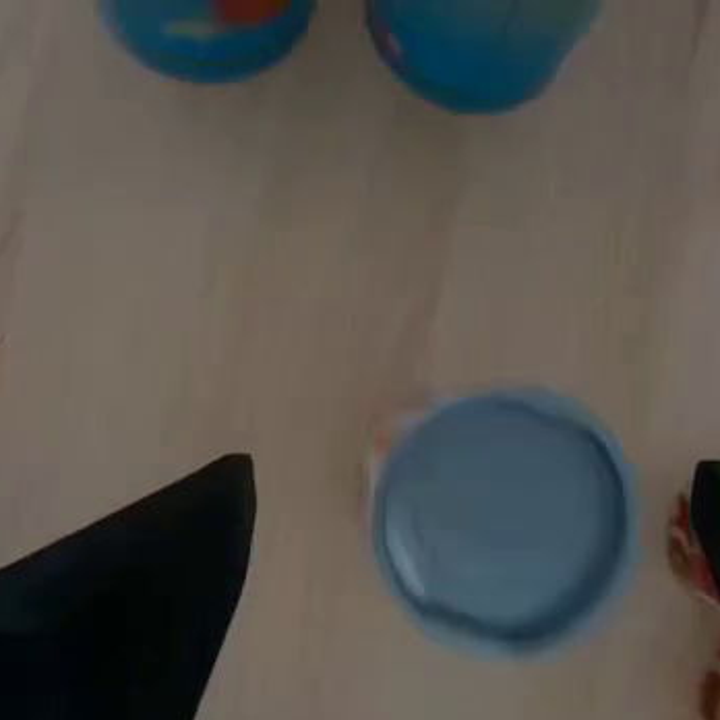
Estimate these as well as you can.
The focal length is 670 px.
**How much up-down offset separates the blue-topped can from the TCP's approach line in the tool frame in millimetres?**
down: 31

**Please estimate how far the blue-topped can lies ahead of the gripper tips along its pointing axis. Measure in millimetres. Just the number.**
42

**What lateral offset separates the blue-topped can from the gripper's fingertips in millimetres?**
right: 8

